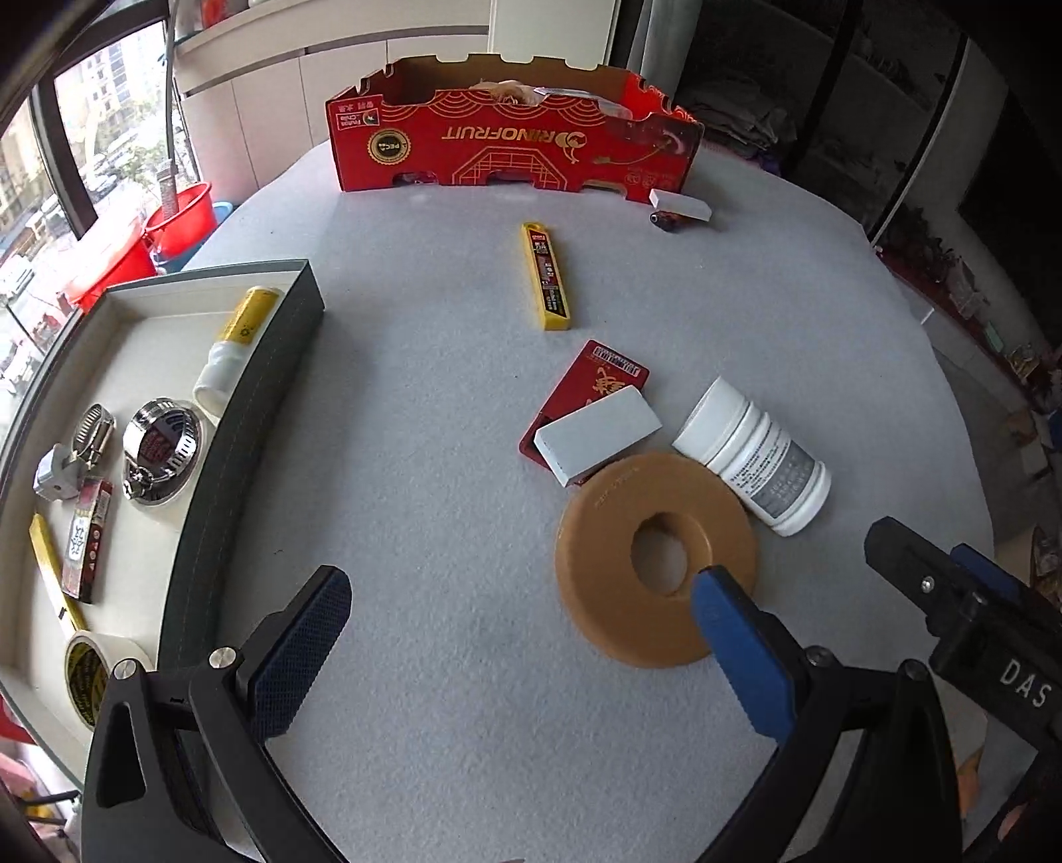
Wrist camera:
Question: Would the white block at (591,435) be too wide to fit between fingers spread 0.5 in apart? Answer yes or no.
Answer: yes

Question: Given the location of the white block at (591,435), what camera-frame translation (left/right, up/down, forward/back) would bring the white bottle at (728,433) to it? Roughly is fine.
Answer: left: 2 in, down: 0 in, forward: 0 in

